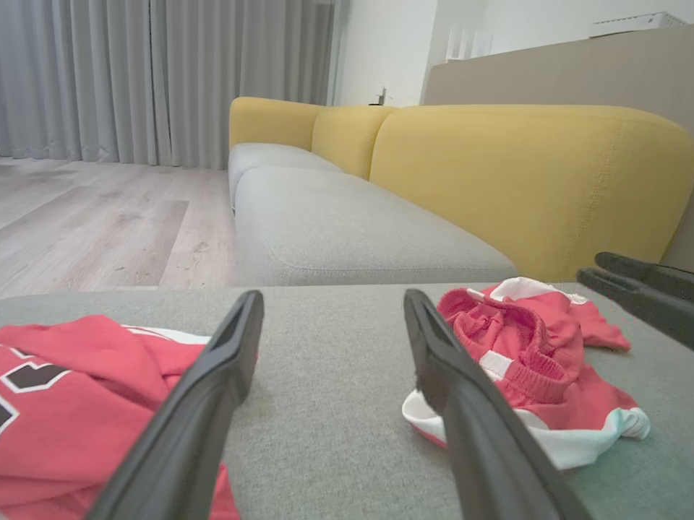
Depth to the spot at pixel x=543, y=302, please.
15.1 inches
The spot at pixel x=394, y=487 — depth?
7.9 inches
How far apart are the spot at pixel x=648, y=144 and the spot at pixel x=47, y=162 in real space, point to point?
150.8 inches
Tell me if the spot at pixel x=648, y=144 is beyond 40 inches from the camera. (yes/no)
no
